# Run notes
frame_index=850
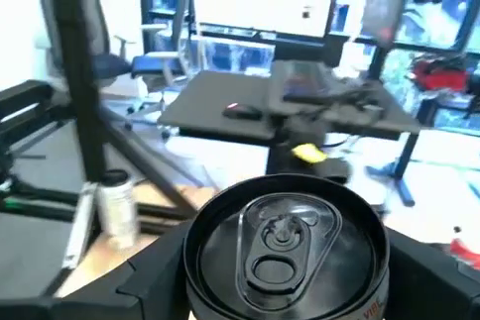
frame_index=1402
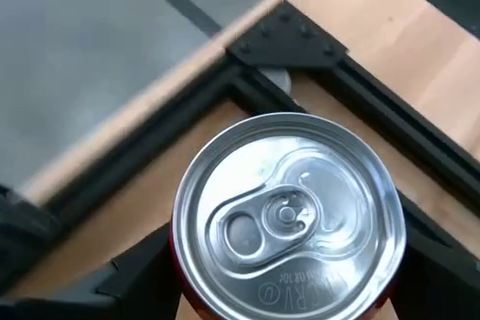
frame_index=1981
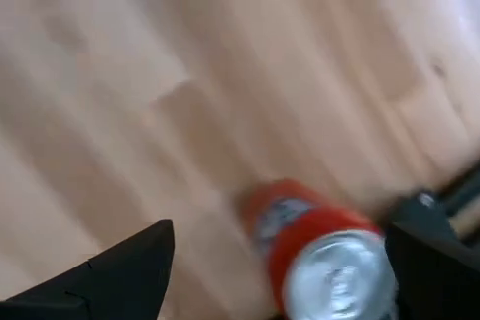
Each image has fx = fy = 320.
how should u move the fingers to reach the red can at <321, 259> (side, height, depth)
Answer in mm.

18 mm to the right, 28 mm down, 26 mm forward

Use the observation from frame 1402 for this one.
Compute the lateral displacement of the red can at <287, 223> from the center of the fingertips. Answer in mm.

3 mm to the left

